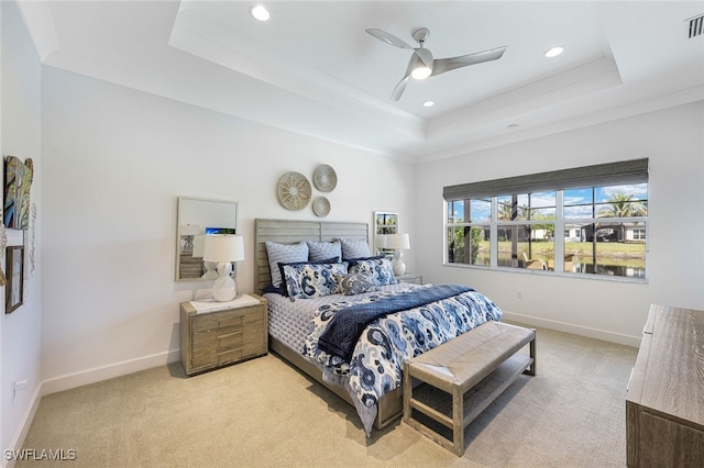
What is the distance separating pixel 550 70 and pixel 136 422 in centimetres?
482

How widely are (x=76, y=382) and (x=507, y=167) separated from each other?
216 inches

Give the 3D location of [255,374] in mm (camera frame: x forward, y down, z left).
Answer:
(2707, 1293, 888)

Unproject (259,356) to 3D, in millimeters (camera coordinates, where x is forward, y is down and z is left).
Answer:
(3041, 1271, 963)

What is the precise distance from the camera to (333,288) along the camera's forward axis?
3318 mm

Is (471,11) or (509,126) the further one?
(509,126)

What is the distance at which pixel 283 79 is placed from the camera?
2855mm

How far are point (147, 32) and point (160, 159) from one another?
45.7 inches

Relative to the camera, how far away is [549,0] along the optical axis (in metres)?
2.16

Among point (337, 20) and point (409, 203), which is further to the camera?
point (409, 203)

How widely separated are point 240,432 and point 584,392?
266cm

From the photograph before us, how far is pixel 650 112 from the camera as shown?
10.6 ft

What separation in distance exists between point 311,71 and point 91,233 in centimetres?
252

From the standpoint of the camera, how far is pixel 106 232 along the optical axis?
261 cm

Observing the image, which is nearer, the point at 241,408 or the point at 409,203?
the point at 241,408

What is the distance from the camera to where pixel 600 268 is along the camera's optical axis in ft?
12.2

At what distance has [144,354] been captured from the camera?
9.20 feet

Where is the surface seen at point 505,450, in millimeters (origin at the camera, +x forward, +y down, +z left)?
(1772, 1312, -927)

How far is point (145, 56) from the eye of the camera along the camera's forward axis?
2.35 metres

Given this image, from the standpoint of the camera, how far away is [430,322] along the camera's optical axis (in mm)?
2385

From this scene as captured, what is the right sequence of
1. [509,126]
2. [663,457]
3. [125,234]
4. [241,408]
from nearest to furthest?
[663,457], [241,408], [125,234], [509,126]

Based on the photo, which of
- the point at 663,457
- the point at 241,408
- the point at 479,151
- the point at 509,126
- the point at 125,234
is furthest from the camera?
the point at 479,151

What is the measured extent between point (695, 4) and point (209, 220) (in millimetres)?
4169
